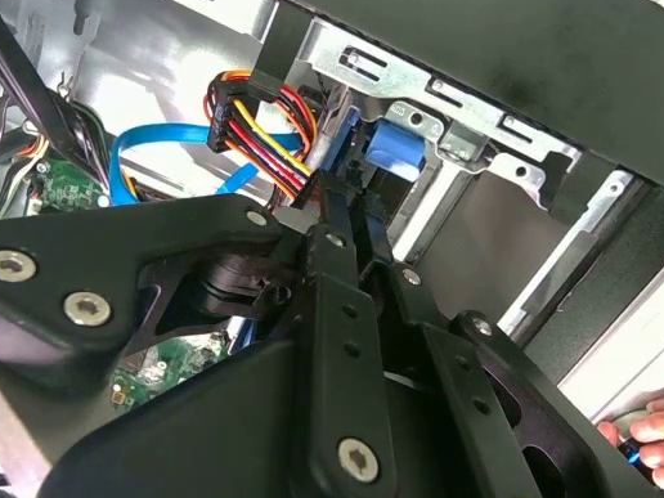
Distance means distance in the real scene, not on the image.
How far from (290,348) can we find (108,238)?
0.04 meters

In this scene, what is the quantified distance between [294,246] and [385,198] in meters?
0.06

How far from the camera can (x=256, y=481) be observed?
0.07 metres

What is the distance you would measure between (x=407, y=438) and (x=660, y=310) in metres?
0.36

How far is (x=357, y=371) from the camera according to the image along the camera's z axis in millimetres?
81

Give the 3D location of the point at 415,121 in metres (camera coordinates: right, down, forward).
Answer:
(0.024, -0.038, 0.151)

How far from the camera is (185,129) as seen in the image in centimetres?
19.3

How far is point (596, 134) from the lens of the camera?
0.14m

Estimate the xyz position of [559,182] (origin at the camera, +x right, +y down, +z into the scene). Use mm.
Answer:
(65, -19, 148)

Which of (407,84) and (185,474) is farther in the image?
(407,84)

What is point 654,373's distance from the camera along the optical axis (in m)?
0.39

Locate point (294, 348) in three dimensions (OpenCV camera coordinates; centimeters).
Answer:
(-0.7, 1.7, 8.9)

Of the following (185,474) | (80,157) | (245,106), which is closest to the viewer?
(185,474)

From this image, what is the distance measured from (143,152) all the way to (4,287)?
27.4 centimetres

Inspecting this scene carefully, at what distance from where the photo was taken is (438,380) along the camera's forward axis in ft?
0.31

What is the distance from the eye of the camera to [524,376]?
0.11m

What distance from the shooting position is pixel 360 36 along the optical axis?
0.13 metres

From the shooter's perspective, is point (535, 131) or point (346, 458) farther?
point (535, 131)

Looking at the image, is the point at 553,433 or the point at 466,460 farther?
the point at 553,433

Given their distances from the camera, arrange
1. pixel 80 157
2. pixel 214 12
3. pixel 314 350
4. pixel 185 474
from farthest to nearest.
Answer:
pixel 80 157
pixel 214 12
pixel 314 350
pixel 185 474

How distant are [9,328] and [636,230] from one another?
0.504 feet

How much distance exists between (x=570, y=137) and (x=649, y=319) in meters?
0.30

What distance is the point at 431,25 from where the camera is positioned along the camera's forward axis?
124 millimetres
